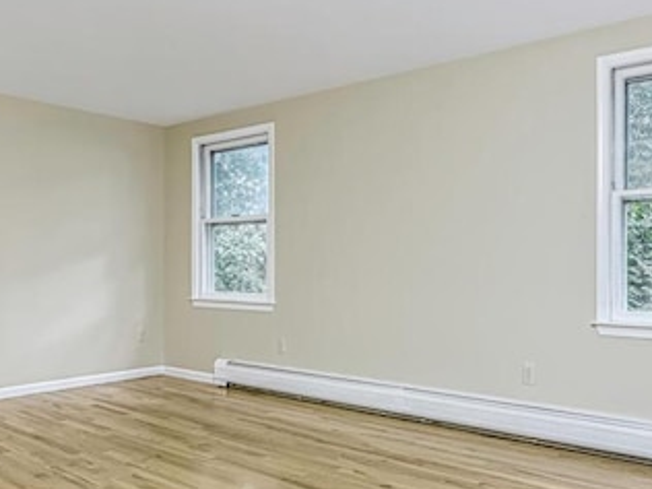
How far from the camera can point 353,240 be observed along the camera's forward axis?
490 cm

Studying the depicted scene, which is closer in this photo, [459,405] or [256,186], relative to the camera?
[459,405]

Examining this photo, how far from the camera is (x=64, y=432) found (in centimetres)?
412

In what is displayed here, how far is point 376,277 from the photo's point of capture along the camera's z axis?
4743mm

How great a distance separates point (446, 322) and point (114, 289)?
10.6 ft

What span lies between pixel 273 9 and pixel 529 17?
1.41m

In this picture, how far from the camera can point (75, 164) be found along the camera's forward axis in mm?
5723

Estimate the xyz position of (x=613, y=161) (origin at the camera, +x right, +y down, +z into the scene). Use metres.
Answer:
(1.64, -0.47, 3.68)

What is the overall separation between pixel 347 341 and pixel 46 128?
3144 mm

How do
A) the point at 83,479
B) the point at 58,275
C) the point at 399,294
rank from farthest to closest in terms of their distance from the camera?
the point at 58,275 > the point at 399,294 > the point at 83,479

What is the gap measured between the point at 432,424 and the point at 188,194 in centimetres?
326

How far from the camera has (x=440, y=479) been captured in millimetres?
3172

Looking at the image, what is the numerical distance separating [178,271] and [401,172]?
2689mm

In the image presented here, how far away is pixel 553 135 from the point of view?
12.7 ft

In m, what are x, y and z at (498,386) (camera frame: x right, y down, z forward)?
(1.10, 0.91, 4.07)

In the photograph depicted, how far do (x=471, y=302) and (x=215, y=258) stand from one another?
278 cm

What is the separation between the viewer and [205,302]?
19.7 feet

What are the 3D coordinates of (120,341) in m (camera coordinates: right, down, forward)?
(-1.92, 0.91, 6.01)

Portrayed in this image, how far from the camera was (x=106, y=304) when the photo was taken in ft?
19.4

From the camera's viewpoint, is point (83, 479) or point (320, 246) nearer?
point (83, 479)

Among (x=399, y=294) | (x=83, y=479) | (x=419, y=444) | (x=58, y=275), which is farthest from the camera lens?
(x=58, y=275)

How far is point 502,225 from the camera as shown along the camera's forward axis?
13.4 feet

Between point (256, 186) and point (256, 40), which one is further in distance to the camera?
point (256, 186)
